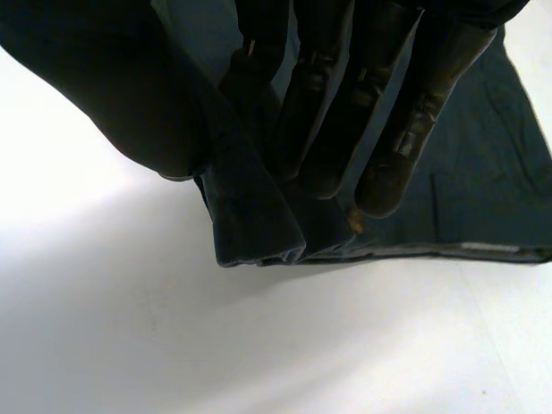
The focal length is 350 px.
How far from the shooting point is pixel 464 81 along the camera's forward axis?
1.225 ft

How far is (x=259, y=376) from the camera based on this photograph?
0.666ft

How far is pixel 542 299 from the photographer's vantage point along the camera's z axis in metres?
0.32

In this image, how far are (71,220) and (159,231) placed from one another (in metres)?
0.05

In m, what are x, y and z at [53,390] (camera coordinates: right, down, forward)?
(-0.107, 0.088, 0.166)

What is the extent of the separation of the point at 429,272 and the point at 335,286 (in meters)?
0.09

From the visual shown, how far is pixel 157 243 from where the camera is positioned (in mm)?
204

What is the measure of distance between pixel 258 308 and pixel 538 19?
565mm

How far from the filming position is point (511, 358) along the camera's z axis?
282 millimetres

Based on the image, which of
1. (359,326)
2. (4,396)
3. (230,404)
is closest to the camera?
(4,396)

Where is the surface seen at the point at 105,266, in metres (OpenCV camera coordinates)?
(-0.094, 0.032, 0.190)

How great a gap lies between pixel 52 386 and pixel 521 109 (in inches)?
18.45

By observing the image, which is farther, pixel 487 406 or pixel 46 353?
pixel 487 406

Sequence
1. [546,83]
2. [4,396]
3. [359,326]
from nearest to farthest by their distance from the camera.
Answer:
[4,396] → [359,326] → [546,83]

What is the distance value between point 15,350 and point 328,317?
0.566 feet

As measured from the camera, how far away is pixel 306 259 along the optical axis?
0.24 metres

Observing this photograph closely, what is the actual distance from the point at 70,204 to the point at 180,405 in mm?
124

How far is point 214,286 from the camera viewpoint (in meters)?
0.21

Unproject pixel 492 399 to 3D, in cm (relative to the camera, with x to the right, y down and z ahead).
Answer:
(16.2, 14.4, 26.3)

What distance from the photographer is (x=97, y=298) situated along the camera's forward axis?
0.18m

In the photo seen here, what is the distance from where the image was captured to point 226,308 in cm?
20.8

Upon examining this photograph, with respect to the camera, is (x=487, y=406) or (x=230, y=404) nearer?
(x=230, y=404)

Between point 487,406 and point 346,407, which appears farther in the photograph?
point 487,406
